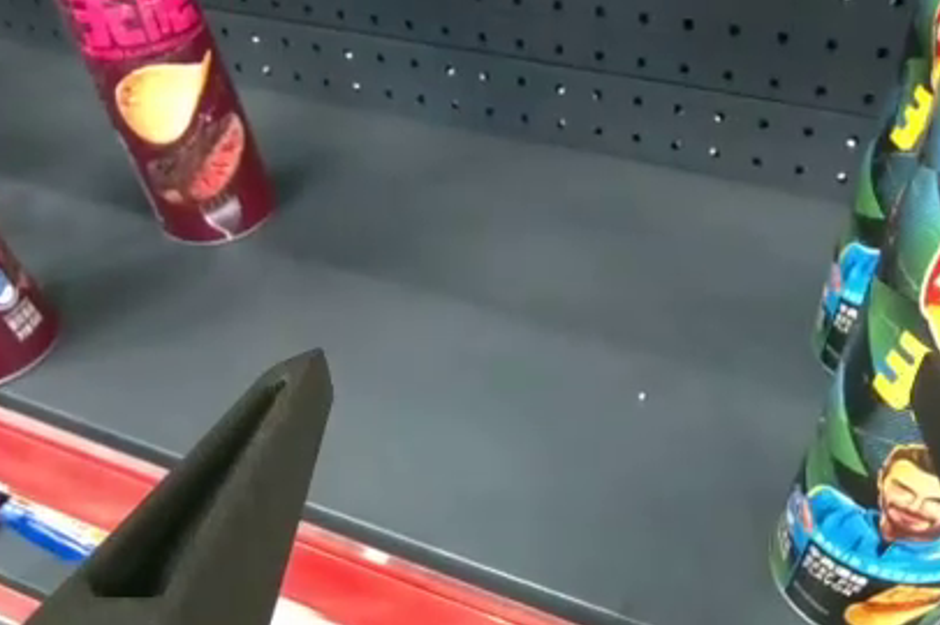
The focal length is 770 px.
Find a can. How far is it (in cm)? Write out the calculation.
Pixel: (137, 28)
Endpoints: (115, 127), (227, 76)
Span in pixels = sqrt((227 - 115)^2 + (127 - 76)^2) = 123 px
Real span ≈ 5.8 cm
Depth = focal length * real span / span in pixels = 770 * 5.8 / 123 = 36.3 cm
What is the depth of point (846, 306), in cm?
32.5
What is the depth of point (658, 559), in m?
0.290
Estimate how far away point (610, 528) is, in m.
0.299
